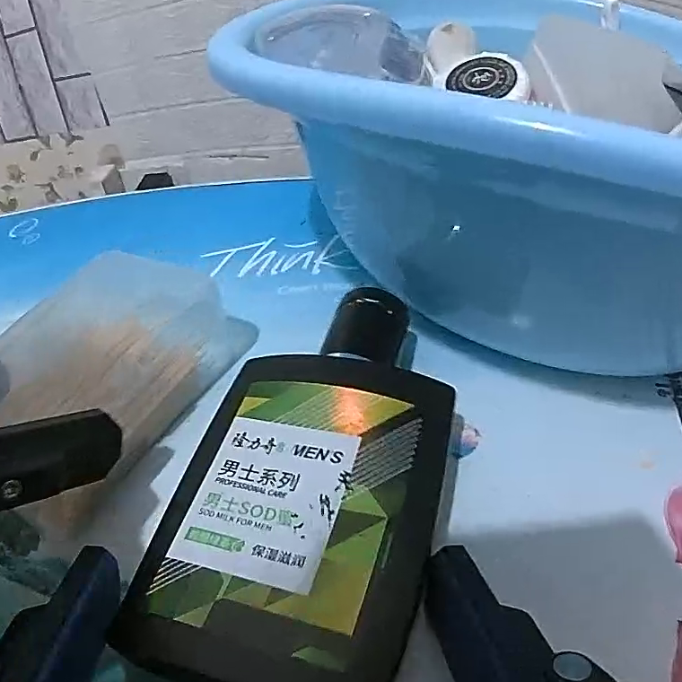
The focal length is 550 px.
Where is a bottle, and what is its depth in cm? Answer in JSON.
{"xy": [275, 584], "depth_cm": 10.6}
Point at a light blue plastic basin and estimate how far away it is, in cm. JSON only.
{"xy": [580, 244], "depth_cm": 10.2}
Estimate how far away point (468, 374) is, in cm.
16.1
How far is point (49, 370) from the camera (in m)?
0.154
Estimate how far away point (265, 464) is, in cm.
12.3
